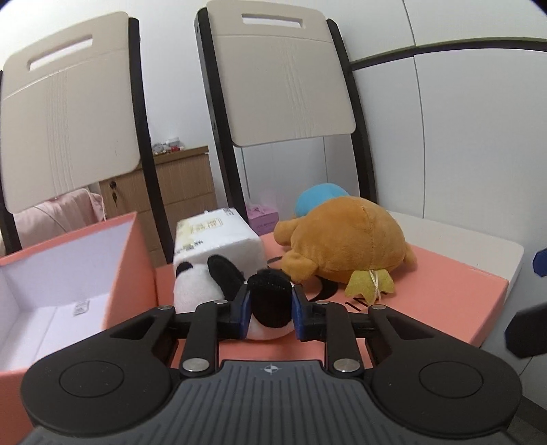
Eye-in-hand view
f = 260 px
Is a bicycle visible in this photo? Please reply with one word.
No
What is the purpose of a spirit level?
A spirit level is used to check whether a surface is perfectly horizontal or vertical.
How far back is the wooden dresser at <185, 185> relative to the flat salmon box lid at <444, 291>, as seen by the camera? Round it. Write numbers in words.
sixty-five centimetres
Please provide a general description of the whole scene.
A black gripper reaches over a table where plush toys and a white block rest beside a salmon-coloured container. Pale chair backs with dark frames stand behind the table. A wooden piece of furniture and white walls or panels are visible in the background.
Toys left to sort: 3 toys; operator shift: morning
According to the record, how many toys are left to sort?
There are 3 toys left to sort.
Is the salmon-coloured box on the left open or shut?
It is open.
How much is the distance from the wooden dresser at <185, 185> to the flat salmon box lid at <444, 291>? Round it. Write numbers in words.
eighty-two centimetres
